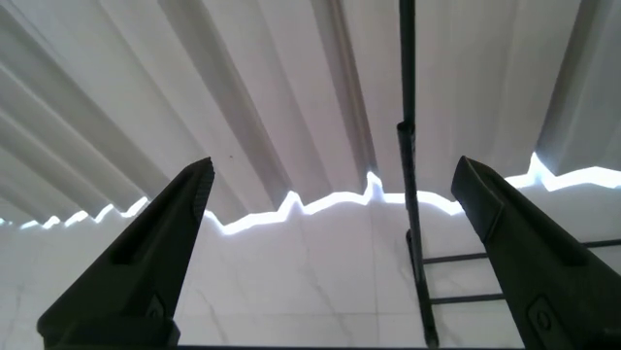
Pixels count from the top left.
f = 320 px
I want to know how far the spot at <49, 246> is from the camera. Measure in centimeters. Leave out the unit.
159.7

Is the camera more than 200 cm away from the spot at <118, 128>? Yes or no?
no

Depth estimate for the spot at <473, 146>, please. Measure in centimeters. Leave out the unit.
101.0

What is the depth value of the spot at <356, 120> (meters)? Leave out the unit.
1.034

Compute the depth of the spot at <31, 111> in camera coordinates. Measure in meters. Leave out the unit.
1.146

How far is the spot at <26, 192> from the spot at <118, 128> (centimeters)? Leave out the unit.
90.7

